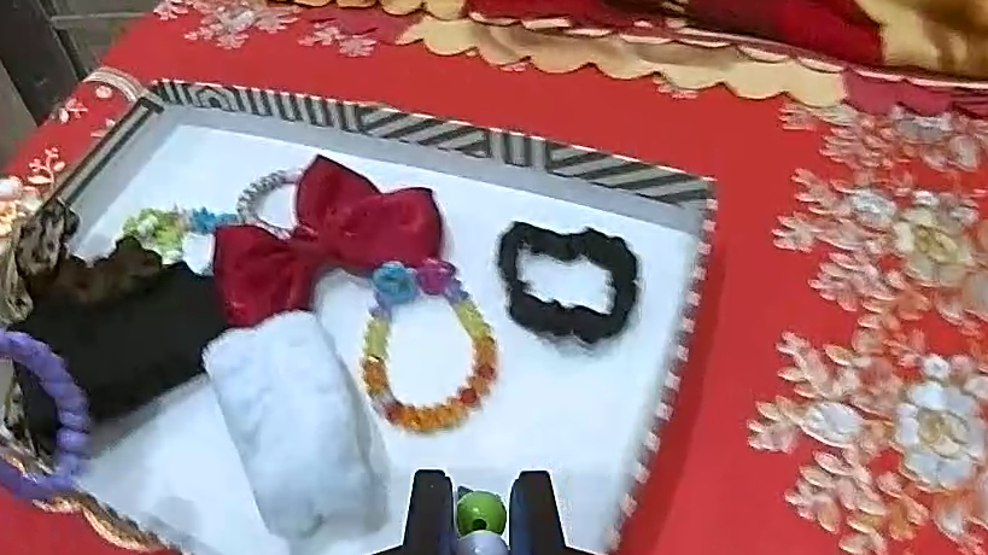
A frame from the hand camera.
Q: How broad is the black scrunchie at column 548, row 317, in inches? Leave out the unit.
A: 2.3
Q: depth from camera for the red floral cloth at column 929, row 460
(Unit: inches) Leave out the unit.
A: 10.1
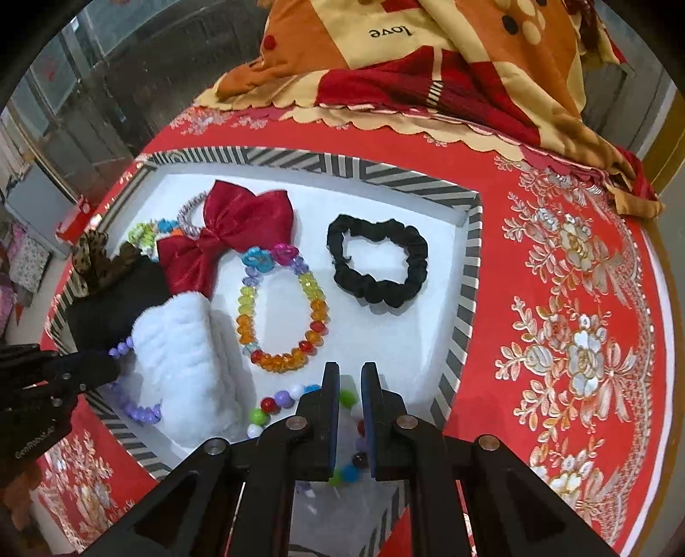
Q: depth from camera for the red floral cloth at column 564, row 375
(Unit: inches) Leave out the unit.
A: 5.1
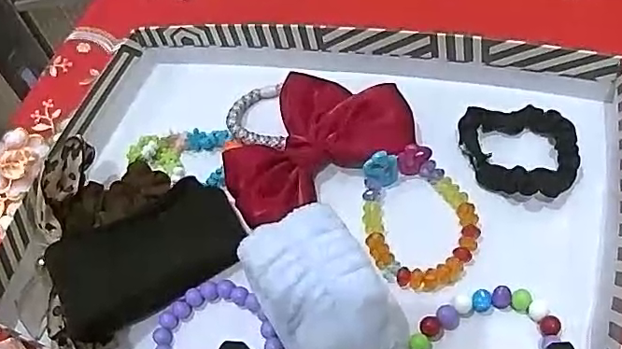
Q: depth from camera for the tray at column 172, row 79
(Unit: inches) Leave out the unit.
A: 15.0
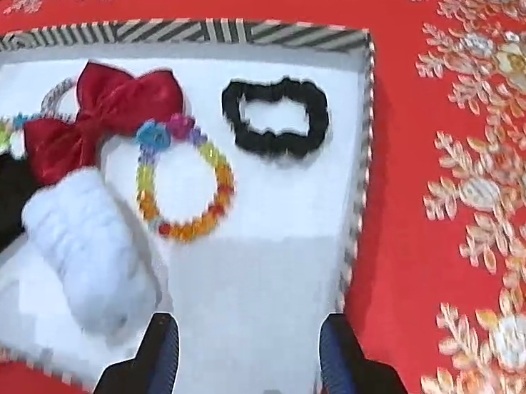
Q: depth from camera for the black scrunchie at column 255, row 142
(Unit: inches) Leave out the unit.
A: 9.7
